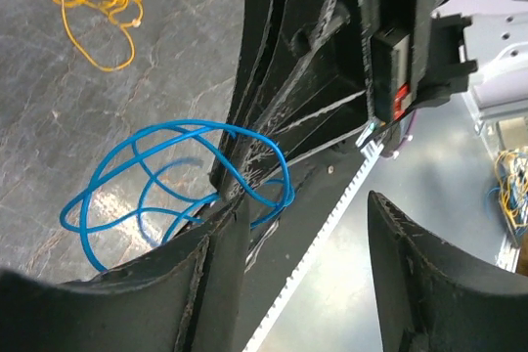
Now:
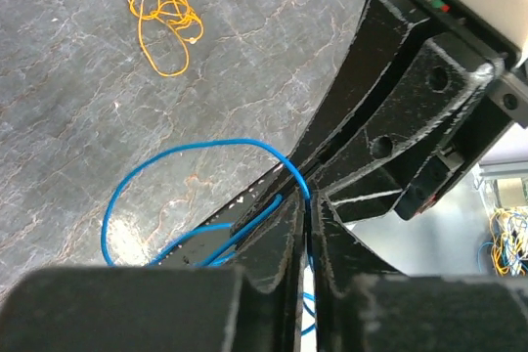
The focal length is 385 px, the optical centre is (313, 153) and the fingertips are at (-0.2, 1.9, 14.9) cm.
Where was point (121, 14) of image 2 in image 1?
[40, 3]
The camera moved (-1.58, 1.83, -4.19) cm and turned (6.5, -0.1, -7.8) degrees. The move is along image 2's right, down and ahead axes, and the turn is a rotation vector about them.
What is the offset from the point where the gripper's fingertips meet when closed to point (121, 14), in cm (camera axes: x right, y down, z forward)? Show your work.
In image 1: (40, 3)
Lens distortion: small
Without the rotation = (40, 3) rotated by (-6.5, 0.1, 7.8) degrees = (71, 18)
Disparity in x = 71 − 121 = -50 px
Pixels from centre = 71 − 313 = -242 px
Depth = (focal length × move right − pixels from centre × move ahead) / disparity = (385 × (-1.58) − (-242) × (-4.19)) / (-50) = (-608.3 − 1013.98) / (-50) = -1622.28 / (-50) = 32.4 cm
Right of the camera ≈ -16.3 cm
Down from the camera ≈ -11.9 cm
Offset = (right, down, depth) − fingertips = (-16.3, -11.9, 32.4) − (-0.2, 1.9, 14.9) = (-16.1, -13.8, 17.5) cm
Between the fingers? no
